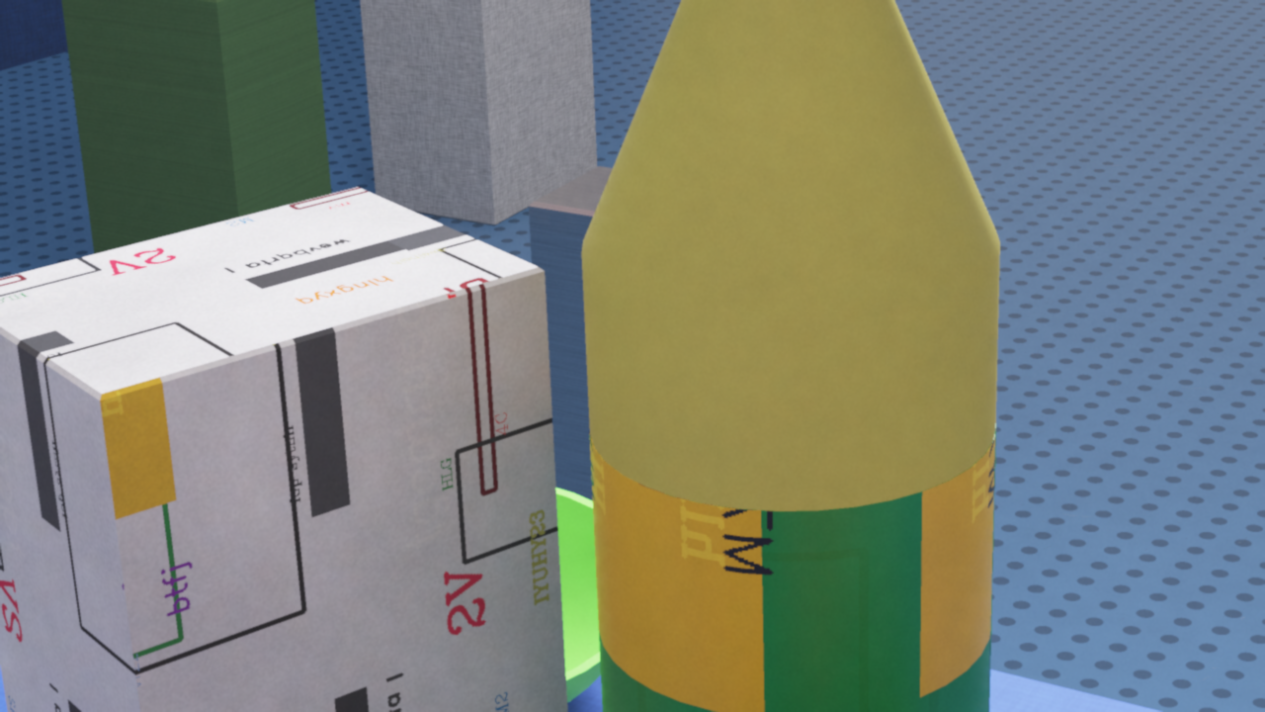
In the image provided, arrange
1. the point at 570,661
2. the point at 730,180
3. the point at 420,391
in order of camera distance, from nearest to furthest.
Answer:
1. the point at 730,180
2. the point at 420,391
3. the point at 570,661

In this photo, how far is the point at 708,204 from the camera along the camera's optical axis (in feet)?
1.344

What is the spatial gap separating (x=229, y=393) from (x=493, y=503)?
6.4 cm

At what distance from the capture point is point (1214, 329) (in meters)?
2.951

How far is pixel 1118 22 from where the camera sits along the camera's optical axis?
14.119ft

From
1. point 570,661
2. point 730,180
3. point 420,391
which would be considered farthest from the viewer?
point 570,661

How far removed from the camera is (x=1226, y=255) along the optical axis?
10.461 ft

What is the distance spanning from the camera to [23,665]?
466mm

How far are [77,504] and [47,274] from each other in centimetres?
5.5

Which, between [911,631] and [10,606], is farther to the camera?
[10,606]

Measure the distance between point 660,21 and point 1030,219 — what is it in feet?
4.132

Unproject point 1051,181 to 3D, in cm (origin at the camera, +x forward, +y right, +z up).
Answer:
(349.7, 60.6, 25.3)

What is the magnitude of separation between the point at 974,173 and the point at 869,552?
3.168 m

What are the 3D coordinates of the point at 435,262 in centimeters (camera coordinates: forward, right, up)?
(45.2, -3.7, 1.7)

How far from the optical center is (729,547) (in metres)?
0.424

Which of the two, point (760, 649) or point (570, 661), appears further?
point (570, 661)

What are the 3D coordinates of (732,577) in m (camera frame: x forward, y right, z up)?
(0.426, 0.018, -0.039)

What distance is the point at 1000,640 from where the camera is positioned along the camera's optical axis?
2261 mm

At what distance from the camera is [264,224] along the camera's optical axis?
476 mm

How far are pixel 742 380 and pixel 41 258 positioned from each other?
3055mm

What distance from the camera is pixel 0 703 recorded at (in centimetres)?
66.5

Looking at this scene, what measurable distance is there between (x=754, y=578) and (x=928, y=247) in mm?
66
